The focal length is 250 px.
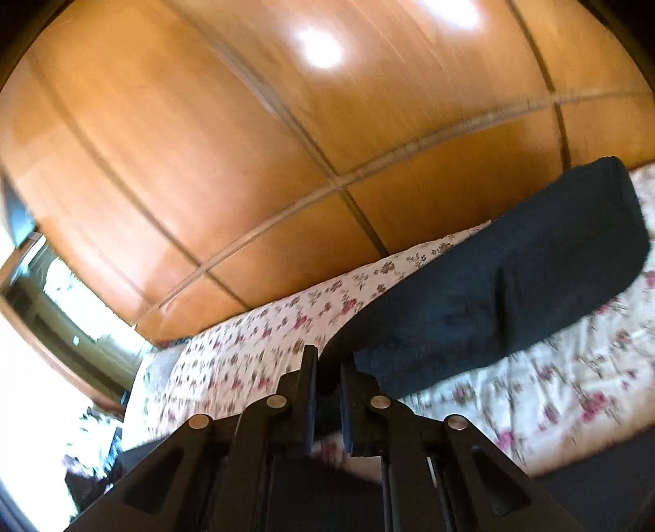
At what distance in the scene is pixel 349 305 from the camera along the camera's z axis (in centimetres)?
37.8

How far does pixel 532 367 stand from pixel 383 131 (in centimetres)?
31.9

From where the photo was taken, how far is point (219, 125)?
11.54 inches

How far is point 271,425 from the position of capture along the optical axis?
6.8 centimetres

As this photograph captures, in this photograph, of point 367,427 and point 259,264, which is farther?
point 259,264

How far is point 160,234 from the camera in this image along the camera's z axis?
1.537 ft

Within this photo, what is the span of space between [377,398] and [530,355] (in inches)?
7.85

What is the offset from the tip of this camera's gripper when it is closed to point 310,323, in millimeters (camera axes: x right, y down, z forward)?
(-26, 27, 279)

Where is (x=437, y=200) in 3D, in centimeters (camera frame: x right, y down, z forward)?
(16.7, -12.5, 33.5)

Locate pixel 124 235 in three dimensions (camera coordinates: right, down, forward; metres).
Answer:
(-0.513, -0.126, 0.482)

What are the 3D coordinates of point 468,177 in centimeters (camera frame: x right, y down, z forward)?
(20.4, -15.3, 29.5)

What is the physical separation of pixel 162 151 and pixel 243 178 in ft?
0.55

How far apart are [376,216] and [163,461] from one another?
1.263 ft

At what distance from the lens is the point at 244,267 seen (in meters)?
0.51

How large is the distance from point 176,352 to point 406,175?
85.9 centimetres

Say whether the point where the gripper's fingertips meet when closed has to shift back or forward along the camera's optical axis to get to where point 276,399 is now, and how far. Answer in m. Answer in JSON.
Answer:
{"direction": "back", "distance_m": 0.054}

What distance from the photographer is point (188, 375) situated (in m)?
0.56

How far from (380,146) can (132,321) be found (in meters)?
1.13

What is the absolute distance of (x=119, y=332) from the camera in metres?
2.62

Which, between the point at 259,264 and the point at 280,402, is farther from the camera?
the point at 259,264

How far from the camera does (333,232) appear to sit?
0.41 meters

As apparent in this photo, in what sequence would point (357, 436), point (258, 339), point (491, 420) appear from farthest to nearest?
1. point (258, 339)
2. point (491, 420)
3. point (357, 436)

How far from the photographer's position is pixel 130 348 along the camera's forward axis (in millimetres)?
2698

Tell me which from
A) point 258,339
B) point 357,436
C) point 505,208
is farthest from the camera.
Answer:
point 258,339

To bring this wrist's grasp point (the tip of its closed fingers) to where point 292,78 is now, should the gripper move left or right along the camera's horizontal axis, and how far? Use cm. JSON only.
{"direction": "left", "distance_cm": 4.4}

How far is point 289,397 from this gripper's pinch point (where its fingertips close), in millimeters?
51
